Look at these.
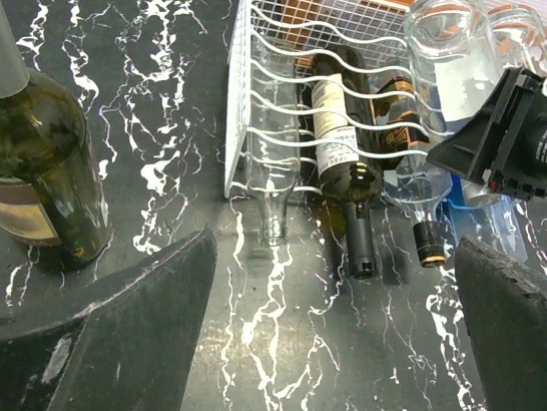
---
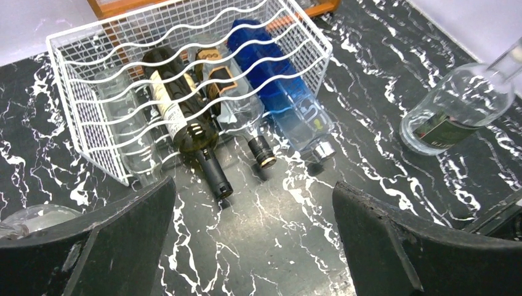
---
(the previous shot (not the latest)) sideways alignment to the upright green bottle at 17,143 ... Left: 0.177 meters.
